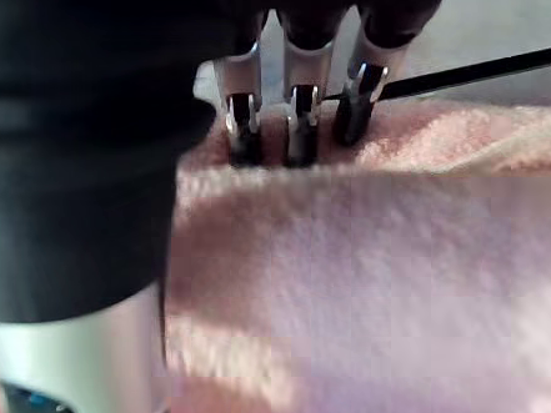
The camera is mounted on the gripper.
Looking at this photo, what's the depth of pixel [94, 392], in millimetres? 60 millimetres.
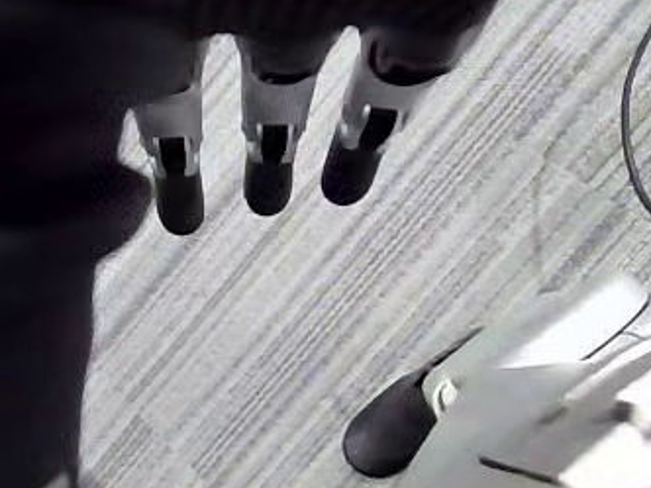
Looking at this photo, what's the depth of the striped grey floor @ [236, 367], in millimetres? 640 millimetres.
